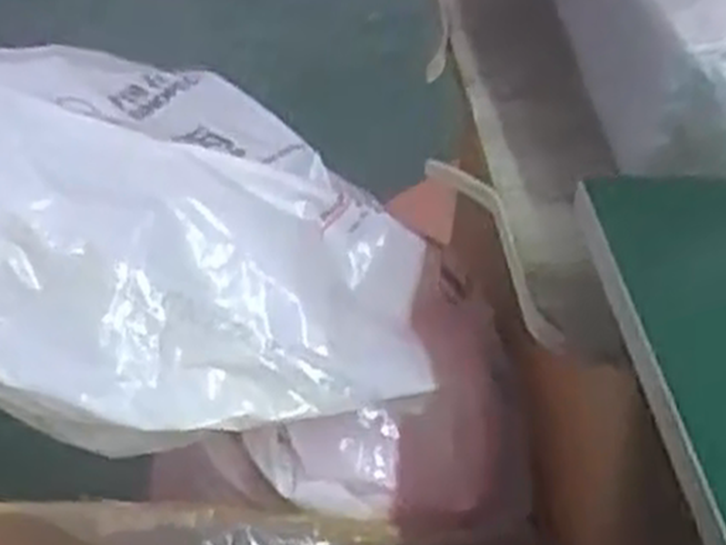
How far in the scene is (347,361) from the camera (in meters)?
0.846

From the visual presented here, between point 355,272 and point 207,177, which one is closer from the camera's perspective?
point 207,177

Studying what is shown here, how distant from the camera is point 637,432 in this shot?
726 mm

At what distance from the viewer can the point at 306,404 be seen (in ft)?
2.705

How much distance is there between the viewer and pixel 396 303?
102.6 cm

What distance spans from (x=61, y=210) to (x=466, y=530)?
40.6cm

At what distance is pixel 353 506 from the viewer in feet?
3.031

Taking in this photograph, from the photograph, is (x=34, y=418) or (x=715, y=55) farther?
(x=34, y=418)

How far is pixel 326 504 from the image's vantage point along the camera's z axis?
924 millimetres

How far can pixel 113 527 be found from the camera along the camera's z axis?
0.870 m

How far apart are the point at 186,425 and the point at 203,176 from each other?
0.625 feet

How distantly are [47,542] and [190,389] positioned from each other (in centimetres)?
18.5

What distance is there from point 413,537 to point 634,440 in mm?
244

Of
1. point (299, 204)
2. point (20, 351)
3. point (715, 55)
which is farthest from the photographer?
point (299, 204)

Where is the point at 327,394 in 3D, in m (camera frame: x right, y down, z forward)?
(-0.027, 0.091, 0.834)

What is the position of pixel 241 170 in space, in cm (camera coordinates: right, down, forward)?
(-9.8, -8.2, 88.3)

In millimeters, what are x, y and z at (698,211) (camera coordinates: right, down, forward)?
(198, -36, 676)

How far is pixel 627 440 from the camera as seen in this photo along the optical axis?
731mm

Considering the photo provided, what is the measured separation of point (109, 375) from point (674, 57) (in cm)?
43.7

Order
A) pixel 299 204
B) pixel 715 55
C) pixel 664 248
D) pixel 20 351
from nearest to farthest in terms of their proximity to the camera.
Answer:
pixel 715 55
pixel 664 248
pixel 20 351
pixel 299 204

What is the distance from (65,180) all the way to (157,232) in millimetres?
88

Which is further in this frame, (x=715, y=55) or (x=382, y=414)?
(x=382, y=414)

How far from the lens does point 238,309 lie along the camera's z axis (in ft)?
2.692
